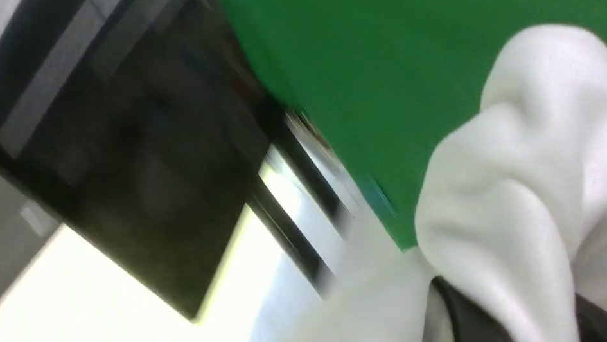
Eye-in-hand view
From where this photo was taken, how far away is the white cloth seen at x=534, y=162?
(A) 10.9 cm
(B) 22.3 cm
(A) 10.9 cm

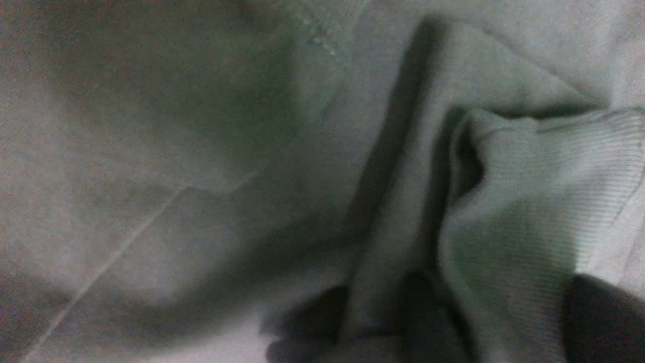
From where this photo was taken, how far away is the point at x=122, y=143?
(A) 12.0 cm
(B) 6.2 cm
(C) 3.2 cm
(A) 12.0 cm

